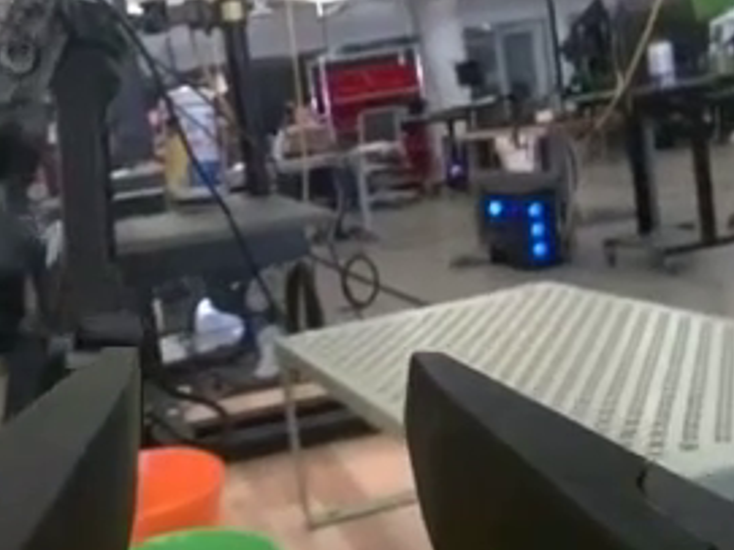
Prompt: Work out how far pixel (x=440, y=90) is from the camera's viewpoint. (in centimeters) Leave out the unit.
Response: 515.0

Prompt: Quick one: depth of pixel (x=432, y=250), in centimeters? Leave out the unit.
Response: 505.7

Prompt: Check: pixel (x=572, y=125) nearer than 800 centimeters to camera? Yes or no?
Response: yes

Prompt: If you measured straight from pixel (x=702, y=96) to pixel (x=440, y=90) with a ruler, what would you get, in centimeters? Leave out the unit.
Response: 132.7

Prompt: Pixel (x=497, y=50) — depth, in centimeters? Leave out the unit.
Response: 517.3

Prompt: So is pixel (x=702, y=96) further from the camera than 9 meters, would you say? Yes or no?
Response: no

